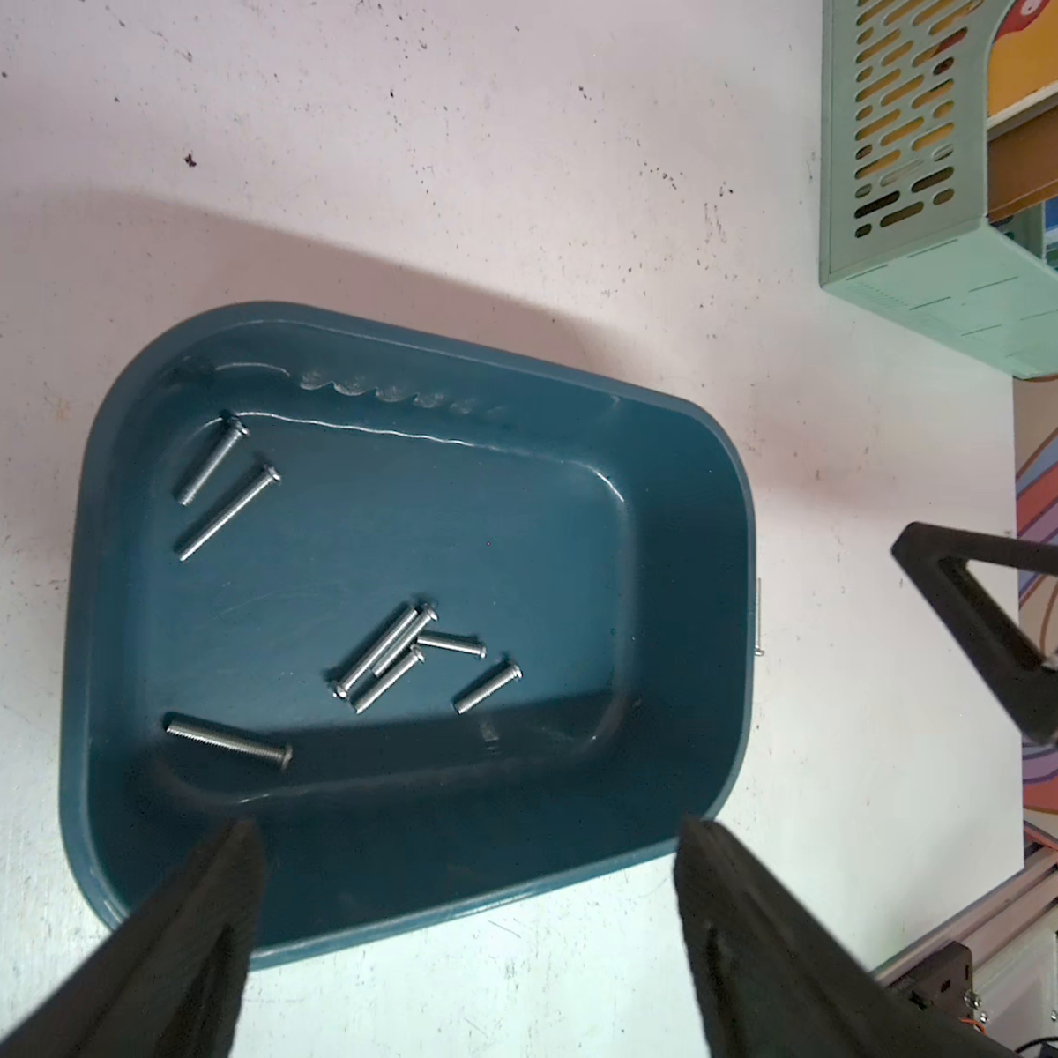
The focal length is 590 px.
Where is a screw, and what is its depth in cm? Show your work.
Position in the image: (271, 475)
Endpoints: (179, 551), (275, 469)
Span in pixels = √((275 - 179)² + (551 - 469)²) = 126 px
Physical span ≈ 4.2 cm
Distance = focal length · physical span / span in pixels = 590 · 4.2 / 126 = 19.7 cm
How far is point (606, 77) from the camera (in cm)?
30.6
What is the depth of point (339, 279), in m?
0.23
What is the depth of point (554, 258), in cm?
28.7
